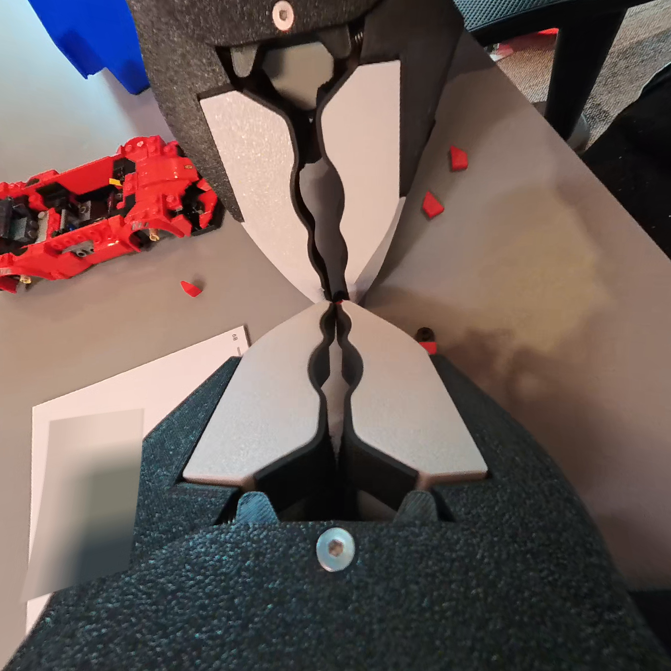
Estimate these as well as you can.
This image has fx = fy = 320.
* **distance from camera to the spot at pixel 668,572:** 0.111m
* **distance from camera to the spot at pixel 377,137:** 0.107m
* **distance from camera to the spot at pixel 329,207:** 0.185m
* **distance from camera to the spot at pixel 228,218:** 0.197m
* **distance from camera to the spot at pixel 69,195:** 0.208m
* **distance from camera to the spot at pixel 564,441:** 0.128m
